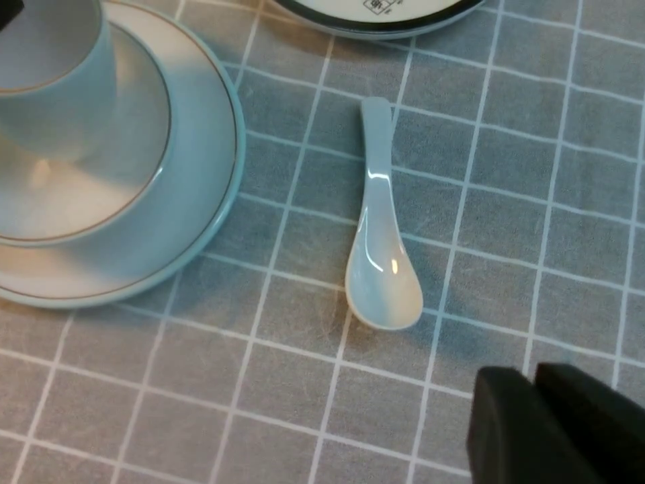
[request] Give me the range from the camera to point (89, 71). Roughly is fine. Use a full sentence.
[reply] In camera coordinates, point (89, 71) has a depth of 0.25 m.
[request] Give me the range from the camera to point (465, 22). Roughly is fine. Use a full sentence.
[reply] In camera coordinates, point (465, 22) has a depth of 0.38 m.
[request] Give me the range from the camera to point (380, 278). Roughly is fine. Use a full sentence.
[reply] In camera coordinates, point (380, 278) has a depth of 0.32 m.
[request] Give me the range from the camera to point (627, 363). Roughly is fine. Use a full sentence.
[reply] In camera coordinates, point (627, 363) has a depth of 0.33 m.
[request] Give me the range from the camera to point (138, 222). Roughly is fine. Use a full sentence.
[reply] In camera coordinates, point (138, 222) has a depth of 0.32 m.
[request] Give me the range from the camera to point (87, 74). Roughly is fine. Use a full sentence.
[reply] In camera coordinates, point (87, 74) has a depth of 0.25 m.
